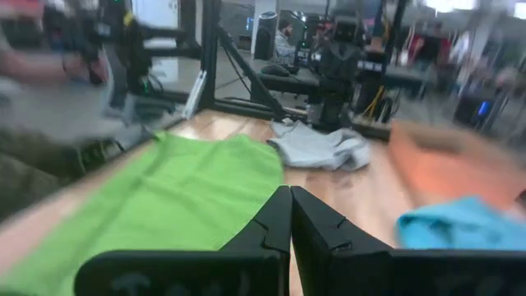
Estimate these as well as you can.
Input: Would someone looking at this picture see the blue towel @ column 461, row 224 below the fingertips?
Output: yes
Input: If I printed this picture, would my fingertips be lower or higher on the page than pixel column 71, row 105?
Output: lower
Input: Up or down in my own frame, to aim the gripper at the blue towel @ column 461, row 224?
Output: down
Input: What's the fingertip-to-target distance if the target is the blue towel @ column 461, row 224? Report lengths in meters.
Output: 0.37 m
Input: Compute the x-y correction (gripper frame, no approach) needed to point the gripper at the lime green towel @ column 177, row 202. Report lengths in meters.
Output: left: 0.13 m and down: 0.14 m
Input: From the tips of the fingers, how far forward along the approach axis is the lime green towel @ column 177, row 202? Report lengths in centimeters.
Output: 22 cm
